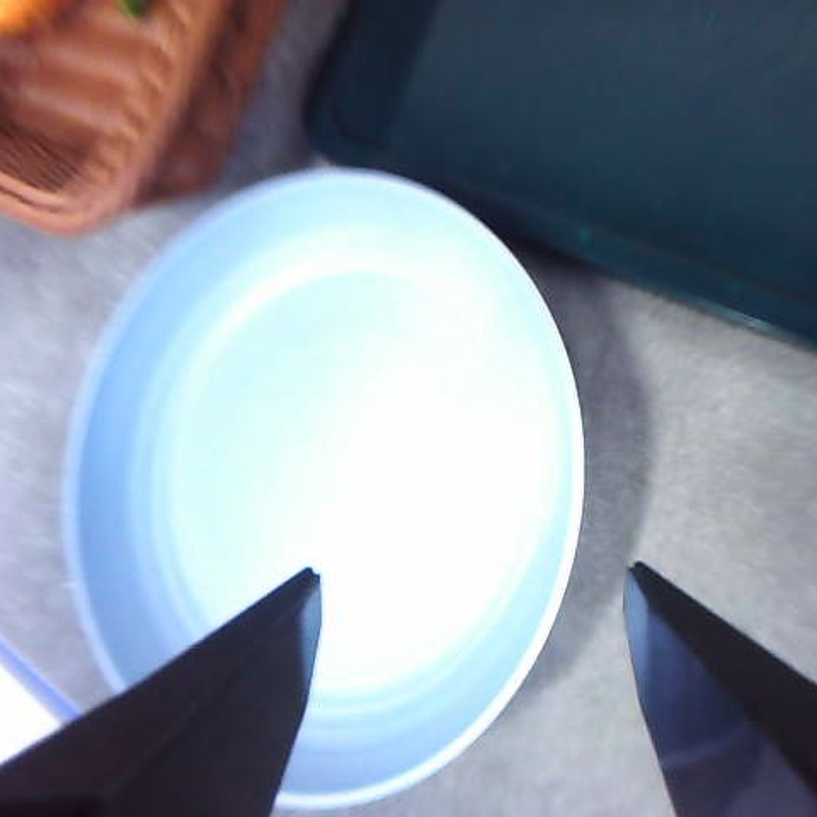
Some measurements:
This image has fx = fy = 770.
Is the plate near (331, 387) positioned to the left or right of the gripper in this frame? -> Left
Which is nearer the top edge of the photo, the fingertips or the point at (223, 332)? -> The point at (223, 332)
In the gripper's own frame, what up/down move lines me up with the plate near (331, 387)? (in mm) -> Down 21 mm
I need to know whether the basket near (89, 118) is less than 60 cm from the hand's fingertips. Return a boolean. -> True
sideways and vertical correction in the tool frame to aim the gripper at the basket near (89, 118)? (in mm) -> Left 171 mm / up 68 mm
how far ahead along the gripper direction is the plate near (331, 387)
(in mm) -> 155 mm
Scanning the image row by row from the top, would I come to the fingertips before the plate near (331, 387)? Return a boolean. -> False
